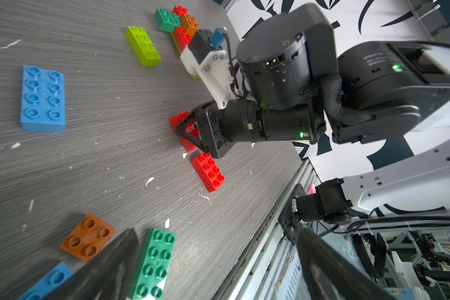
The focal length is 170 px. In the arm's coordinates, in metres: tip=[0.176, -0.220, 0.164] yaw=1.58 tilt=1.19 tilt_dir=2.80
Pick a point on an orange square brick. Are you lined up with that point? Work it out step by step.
Orange square brick: at (84, 244)
Spot straight below the gripper: (127, 252)
Error right in the image ≈ -0.046 m
Error up in the image ≈ 0.004 m
Image right, in the arm's axes = (cos(yaw), sin(yaw)) = (cos(1.58), sin(1.58)) = (-0.009, 1.000)
Image up, in the arm's axes = (-sin(yaw), cos(yaw)) = (-1.000, -0.009)
Move = error right × image right + error up × image up = -0.046 × (-0.009, 1.000) + 0.004 × (-1.000, -0.009) = (-0.004, -0.046) m
Target = tip + move = (0.176, -0.220) + (-0.004, -0.046) = (0.172, -0.266) m
Length of the move = √((-0.004)² + (-0.046)²) = 0.046 m
Lined up (within 0.02 m)? 0.046 ≥ 0.02, so no
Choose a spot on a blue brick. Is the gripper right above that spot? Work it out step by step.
Blue brick: at (42, 113)
Spot straight below the gripper: (127, 252)
Error right in the image ≈ -0.122 m
Error up in the image ≈ 0.110 m
Image right, in the arm's axes = (cos(yaw), sin(yaw)) = (cos(1.58), sin(1.58)) = (-0.009, 1.000)
Image up, in the arm's axes = (-sin(yaw), cos(yaw)) = (-1.000, -0.009)
Move = error right × image right + error up × image up = -0.122 × (-0.009, 1.000) + 0.110 × (-1.000, -0.009) = (-0.109, -0.123) m
Target = tip + move = (0.176, -0.220) + (-0.109, -0.123) = (0.067, -0.343) m
Length of the move = √((-0.109)² + (-0.123)²) = 0.164 m
Lined up (within 0.02 m)? 0.164 ≥ 0.02, so no
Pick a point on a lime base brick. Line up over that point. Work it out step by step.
Lime base brick: at (142, 45)
Spot straight below the gripper: (127, 252)
Error right in the image ≈ -0.064 m (measured parallel to the ground, though from here the point appears right of the landing spot)
Error up in the image ≈ 0.293 m
Image right, in the arm's axes = (cos(yaw), sin(yaw)) = (cos(1.58), sin(1.58)) = (-0.009, 1.000)
Image up, in the arm's axes = (-sin(yaw), cos(yaw)) = (-1.000, -0.009)
Move = error right × image right + error up × image up = -0.064 × (-0.009, 1.000) + 0.293 × (-1.000, -0.009) = (-0.292, -0.067) m
Target = tip + move = (0.176, -0.220) + (-0.292, -0.067) = (-0.116, -0.287) m
Length of the move = √((-0.292)² + (-0.067)²) = 0.300 m
Lined up already (within 0.02 m)? 0.300 ≥ 0.02, so no
